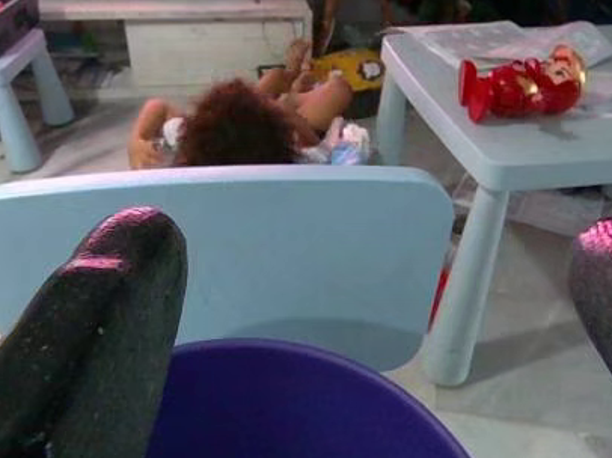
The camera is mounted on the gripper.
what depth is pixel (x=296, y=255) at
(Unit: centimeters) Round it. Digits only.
49
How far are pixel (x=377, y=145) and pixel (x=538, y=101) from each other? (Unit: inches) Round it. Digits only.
18
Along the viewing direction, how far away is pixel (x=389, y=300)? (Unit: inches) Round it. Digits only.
20
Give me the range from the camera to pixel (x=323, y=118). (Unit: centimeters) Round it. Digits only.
121
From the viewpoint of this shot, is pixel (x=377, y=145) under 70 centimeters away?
No
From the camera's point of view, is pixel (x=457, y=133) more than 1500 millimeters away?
No
